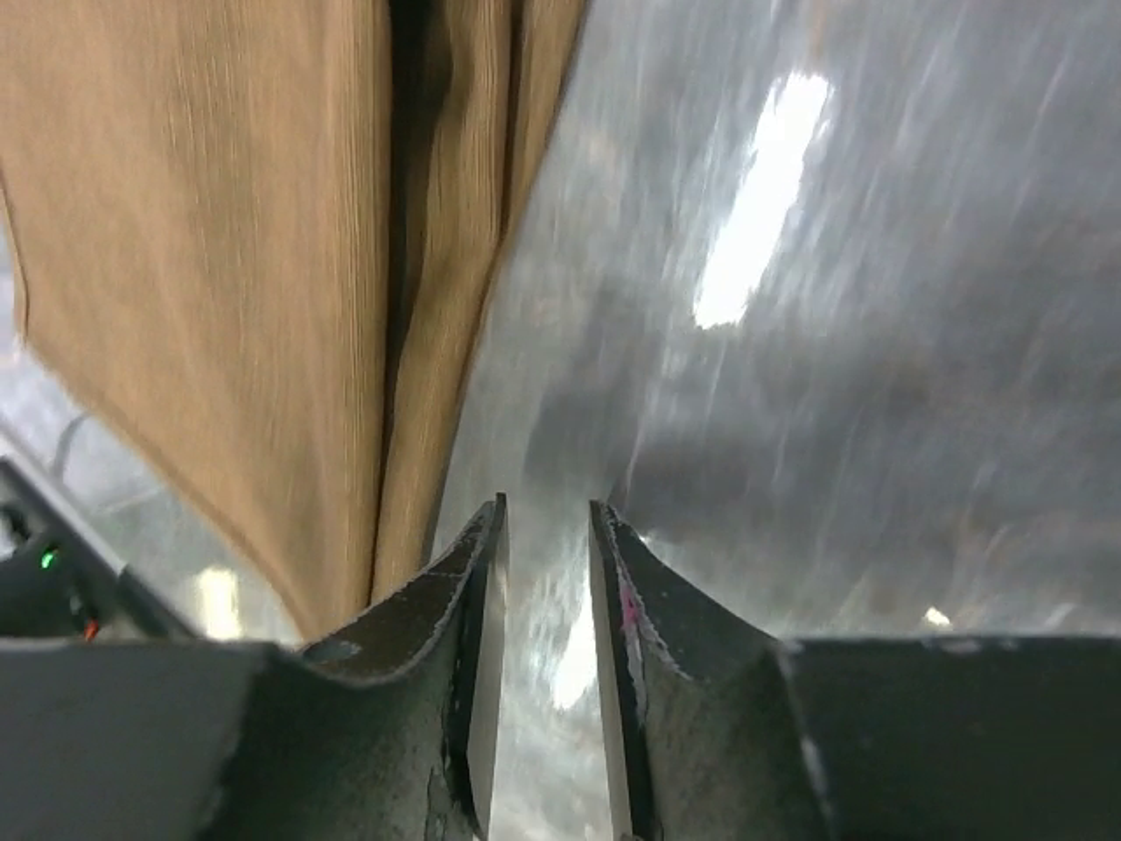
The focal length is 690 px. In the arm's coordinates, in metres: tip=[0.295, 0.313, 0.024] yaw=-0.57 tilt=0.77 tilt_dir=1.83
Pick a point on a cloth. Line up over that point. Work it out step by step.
Cloth: pixel (267, 193)
Spot straight below the gripper: (577, 498)
Gap right in the image ≈ -0.089 m
Gap up in the image ≈ 0.065 m
Image right, in the arm's axes = (cos(yaw), sin(yaw)) = (cos(-0.57), sin(-0.57)) = (0.842, -0.540)
Image up, in the arm's axes = (-sin(yaw), cos(yaw)) = (0.540, 0.842)
Move = gap right × image right + gap up × image up = -0.089 × (0.842, -0.540) + 0.065 × (0.540, 0.842) = (-0.040, 0.103) m
Target = tip + move = (0.295, 0.313) + (-0.040, 0.103) = (0.255, 0.416) m
Length of the move = √((-0.040)² + 0.103²) = 0.110 m
Lined up before moving (within 0.02 m)? 0.110 ≥ 0.02, so no
